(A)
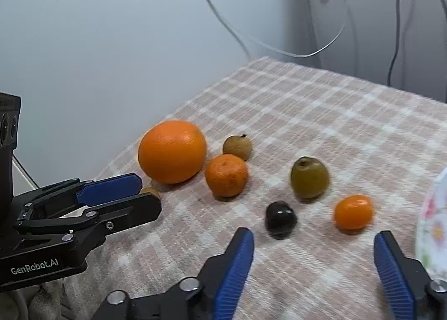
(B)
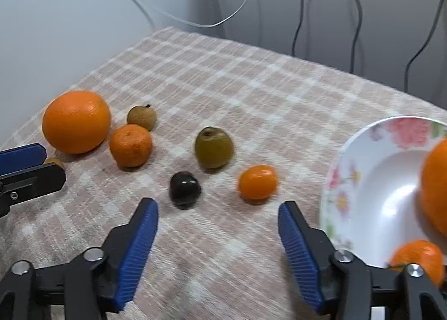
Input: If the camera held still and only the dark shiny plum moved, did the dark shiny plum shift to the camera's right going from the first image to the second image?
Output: No.
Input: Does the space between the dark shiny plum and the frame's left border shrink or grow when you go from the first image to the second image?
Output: Shrink.
